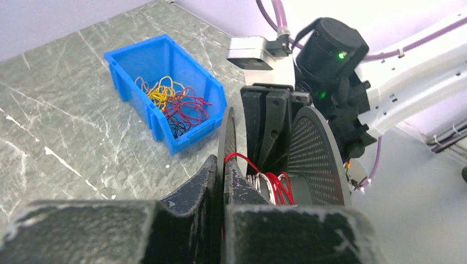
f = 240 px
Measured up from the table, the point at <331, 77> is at 274mm.
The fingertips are 323mm off the table.
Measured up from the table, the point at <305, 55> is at 287mm.
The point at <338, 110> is 227mm above the table.
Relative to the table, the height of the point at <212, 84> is 101mm.
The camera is 453mm above the table.
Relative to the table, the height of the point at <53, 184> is 0mm.
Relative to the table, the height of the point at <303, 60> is 281mm.
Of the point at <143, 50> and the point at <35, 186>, the point at <143, 50> is higher.
